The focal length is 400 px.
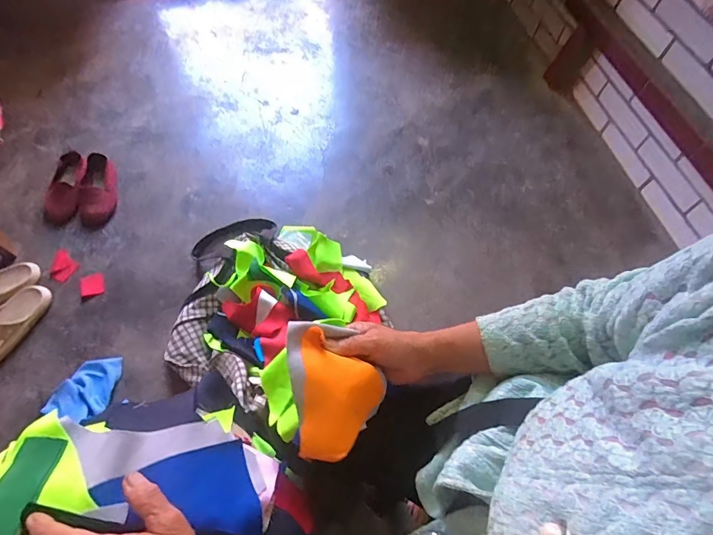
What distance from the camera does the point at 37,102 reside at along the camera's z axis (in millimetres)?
1275

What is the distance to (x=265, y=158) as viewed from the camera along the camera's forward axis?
4.067 feet

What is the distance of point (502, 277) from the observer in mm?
1040

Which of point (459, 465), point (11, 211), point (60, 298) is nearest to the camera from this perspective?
point (459, 465)

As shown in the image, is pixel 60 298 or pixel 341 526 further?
pixel 60 298

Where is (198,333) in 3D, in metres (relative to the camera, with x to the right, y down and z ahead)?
(-0.350, 0.146, 0.887)

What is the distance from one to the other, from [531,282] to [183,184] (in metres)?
1.012

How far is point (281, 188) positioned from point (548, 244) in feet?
2.559

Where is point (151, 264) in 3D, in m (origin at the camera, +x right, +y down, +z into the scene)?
(-0.526, -0.008, 1.028)

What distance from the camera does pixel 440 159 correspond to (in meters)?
1.270

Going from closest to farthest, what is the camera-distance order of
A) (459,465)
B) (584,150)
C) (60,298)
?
(459,465)
(60,298)
(584,150)

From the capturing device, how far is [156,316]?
3.096 ft

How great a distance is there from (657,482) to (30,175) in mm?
1487

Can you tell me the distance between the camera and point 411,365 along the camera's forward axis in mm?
428

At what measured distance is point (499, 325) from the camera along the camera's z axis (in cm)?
43.2

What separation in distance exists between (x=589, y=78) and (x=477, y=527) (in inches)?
58.97

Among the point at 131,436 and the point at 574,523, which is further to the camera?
the point at 131,436

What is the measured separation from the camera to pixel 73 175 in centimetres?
110.7

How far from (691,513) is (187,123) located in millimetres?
1459

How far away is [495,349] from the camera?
0.426 m

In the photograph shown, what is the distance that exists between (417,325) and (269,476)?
604mm

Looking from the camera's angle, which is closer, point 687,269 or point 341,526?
point 687,269

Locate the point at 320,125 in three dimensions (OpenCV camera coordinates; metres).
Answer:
(-0.119, -0.467, 1.323)
